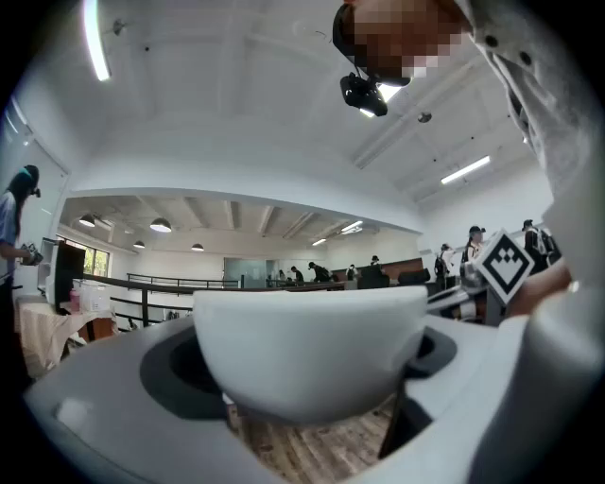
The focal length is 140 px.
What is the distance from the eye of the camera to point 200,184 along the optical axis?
60.18 inches

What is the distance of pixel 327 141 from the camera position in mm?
2496

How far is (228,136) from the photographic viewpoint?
5.953ft

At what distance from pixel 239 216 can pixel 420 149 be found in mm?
5976

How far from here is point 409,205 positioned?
3.61 m

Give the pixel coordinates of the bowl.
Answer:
[307,345]

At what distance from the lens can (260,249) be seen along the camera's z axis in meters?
5.96

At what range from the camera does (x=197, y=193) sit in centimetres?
154.6

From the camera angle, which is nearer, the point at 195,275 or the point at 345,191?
the point at 345,191

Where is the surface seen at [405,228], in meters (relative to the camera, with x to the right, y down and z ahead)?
(2.619, -0.343, 3.206)

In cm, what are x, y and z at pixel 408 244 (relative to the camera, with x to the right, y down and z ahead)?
(360.3, 9.5, 421.6)

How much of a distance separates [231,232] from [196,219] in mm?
1478

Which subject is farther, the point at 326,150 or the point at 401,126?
the point at 326,150

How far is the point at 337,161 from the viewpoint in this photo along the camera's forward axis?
2660 mm

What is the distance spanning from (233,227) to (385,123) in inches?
232.64

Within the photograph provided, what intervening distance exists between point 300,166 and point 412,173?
3.02m

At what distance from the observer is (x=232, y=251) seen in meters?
5.46

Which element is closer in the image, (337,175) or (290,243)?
(337,175)
